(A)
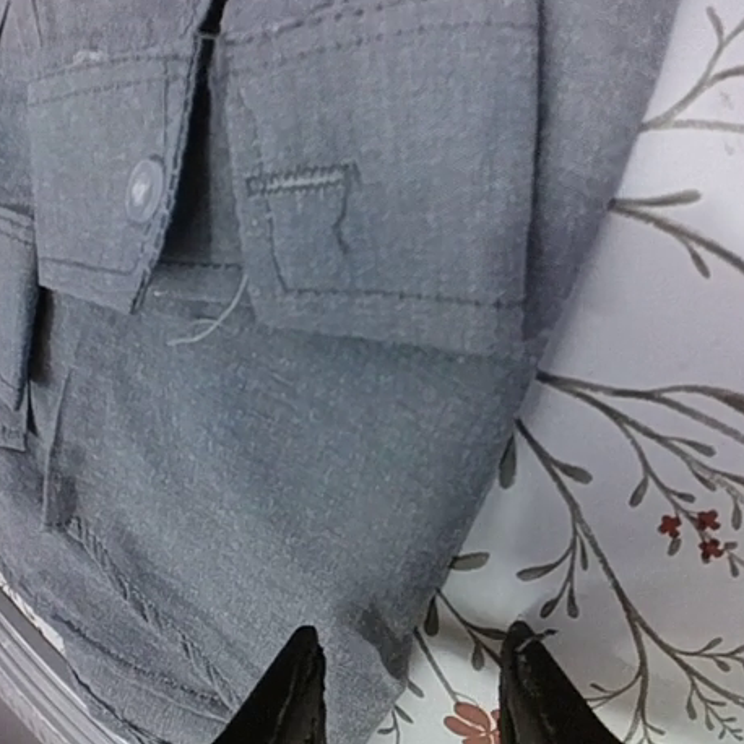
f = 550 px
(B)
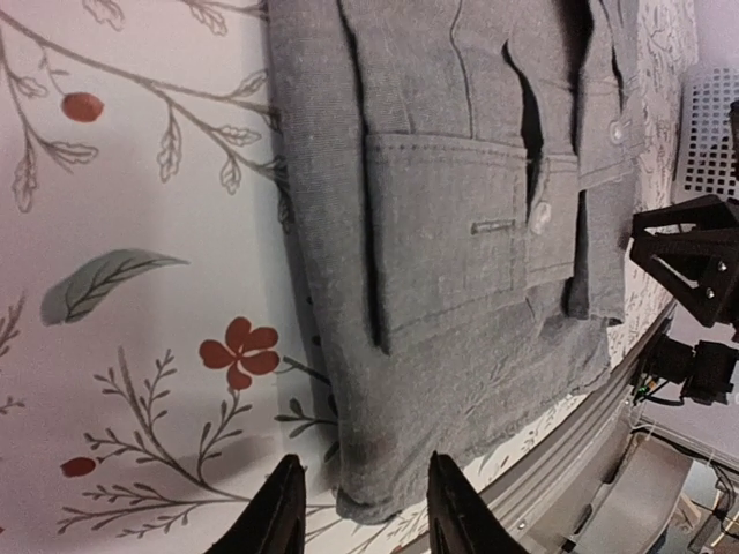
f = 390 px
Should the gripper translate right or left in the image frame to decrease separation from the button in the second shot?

right

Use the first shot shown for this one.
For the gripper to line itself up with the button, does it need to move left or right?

left

